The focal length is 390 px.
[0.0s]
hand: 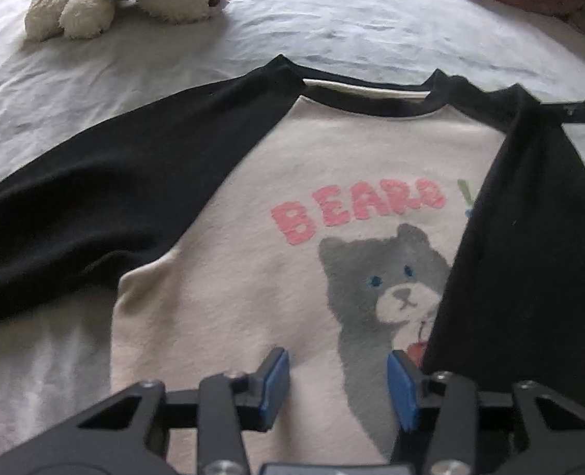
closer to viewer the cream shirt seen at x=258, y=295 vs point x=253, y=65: the cream shirt seen at x=258, y=295
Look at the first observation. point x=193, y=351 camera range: 16.1cm
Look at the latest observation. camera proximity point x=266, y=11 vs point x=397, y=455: point x=397, y=455
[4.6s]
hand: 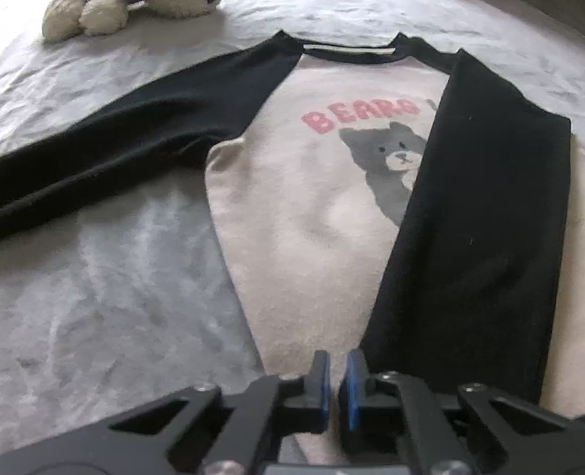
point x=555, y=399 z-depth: 15.9cm
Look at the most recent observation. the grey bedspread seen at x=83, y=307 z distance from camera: 18.3cm
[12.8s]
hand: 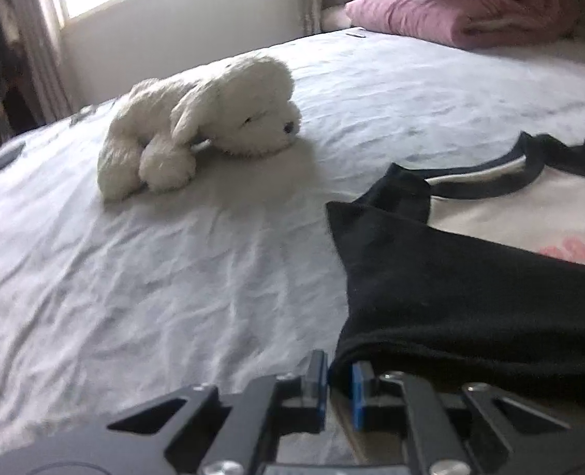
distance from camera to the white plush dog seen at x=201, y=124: 41.7cm
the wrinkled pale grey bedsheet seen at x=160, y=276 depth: 30.1cm
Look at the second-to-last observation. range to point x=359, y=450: 13.9cm
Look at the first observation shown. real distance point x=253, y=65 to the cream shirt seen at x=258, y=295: 23.1cm
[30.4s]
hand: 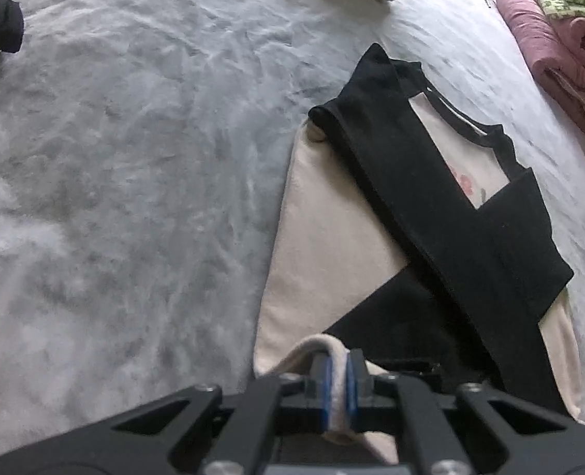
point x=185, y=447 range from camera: 6.9cm
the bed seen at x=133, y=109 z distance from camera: 23.4cm
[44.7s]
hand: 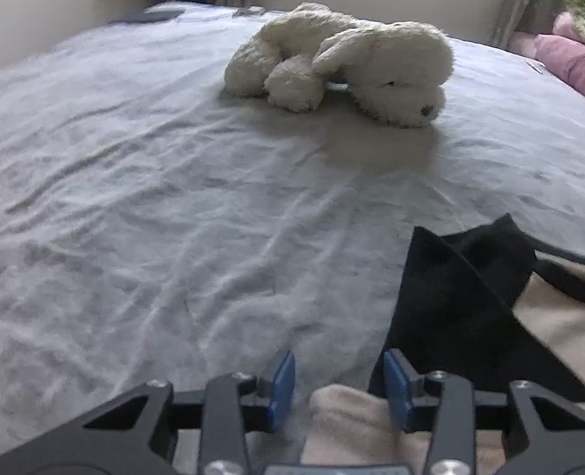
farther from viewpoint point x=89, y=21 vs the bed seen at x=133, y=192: point x=89, y=21
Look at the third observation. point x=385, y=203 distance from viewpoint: 29.7cm
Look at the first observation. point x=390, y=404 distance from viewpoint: 15.4cm
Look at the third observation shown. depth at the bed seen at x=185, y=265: 30.5cm
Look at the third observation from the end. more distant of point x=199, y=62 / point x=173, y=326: point x=199, y=62
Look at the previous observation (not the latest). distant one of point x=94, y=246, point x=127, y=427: point x=94, y=246
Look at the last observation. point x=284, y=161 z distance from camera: 32.0cm
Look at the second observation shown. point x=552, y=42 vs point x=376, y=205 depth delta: 38.0cm
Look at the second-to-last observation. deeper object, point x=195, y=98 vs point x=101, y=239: point x=195, y=98
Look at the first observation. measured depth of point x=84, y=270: 16.9cm
